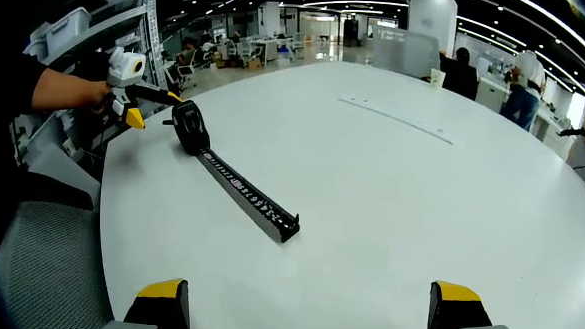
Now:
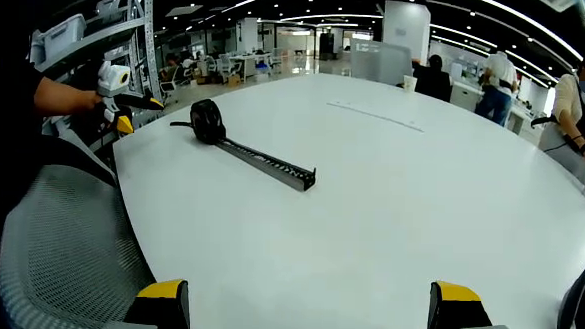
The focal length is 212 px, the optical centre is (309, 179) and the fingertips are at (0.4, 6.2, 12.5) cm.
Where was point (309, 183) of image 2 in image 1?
[290, 233]
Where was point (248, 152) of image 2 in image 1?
[227, 172]
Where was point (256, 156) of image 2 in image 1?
[234, 180]
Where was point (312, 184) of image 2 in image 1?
[295, 232]
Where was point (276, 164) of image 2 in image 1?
[254, 196]
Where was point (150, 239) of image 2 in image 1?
[121, 263]
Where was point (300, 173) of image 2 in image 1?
[280, 216]
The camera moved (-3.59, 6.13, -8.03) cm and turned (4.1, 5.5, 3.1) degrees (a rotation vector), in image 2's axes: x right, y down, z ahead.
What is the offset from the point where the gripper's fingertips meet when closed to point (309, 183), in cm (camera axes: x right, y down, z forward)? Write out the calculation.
Match in image 1: (290, 233)
Lens distortion: small
With the camera's turn undone = (290, 233) rotated by (-4.1, -5.5, -3.1) degrees = (272, 252)
Shift in y = 252 - 183 = 69 px
Pixels from centre = 252 - 179 = 73 px
Depth = (focal length * move down - pixels from centre * move ahead) / shift = (212 * 6.13 - 73 * (-8.03)) / 69 = (1299.56 - (-586.19)) / 69 = 1885.75 / 69 = 27.3 cm
Right of the camera = (x - centre x) * depth / focal length = (309 - 309) * 27.3 / 212 = 0.0 cm
Down from the camera = (y - centre y) * depth / focal length = (183 - 179) * 27.3 / 212 = 0.5 cm
From the fingertips = (right, down, depth) - fingertips = (0.0, 0.5, 27.3) - (0.4, 6.2, 12.5) = (-0.4, -5.7, 14.8) cm
Between the fingers? no
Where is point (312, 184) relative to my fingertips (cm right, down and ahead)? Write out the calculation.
Match in image 1: (295, 232)
Lens distortion: small
With the camera's turn undone = (295, 232) rotated by (-4.1, -5.5, -3.1) degrees = (277, 250)
Shift in y = 250 - 184 = 66 px
Pixels from centre = 250 - 179 = 71 px
Depth = (focal length * move down - pixels from centre * move ahead) / shift = (212 * 6.13 - 71 * (-8.03)) / 66 = (1299.56 - (-570.13)) / 66 = 1869.69 / 66 = 28.3 cm
Right of the camera = (x - centre x) * depth / focal length = (312 - 309) * 28.3 / 212 = 0.4 cm
Down from the camera = (y - centre y) * depth / focal length = (184 - 179) * 28.3 / 212 = 0.7 cm
From the fingertips = (right, down, depth) - fingertips = (0.4, 0.7, 28.3) - (0.4, 6.2, 12.5) = (0.0, -5.5, 15.8) cm
Between the fingers? no
